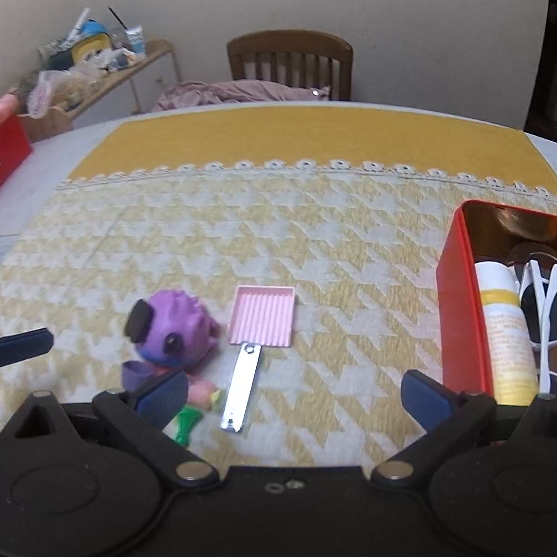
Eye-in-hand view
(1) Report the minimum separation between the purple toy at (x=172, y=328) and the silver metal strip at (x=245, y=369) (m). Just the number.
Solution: 0.015
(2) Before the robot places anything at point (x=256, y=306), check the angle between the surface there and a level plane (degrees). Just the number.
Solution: 1
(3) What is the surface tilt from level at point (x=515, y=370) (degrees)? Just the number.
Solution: 3
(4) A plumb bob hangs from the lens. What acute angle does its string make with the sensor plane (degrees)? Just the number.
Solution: 50
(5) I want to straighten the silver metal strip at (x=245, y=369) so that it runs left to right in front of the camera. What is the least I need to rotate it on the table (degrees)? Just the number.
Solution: 77
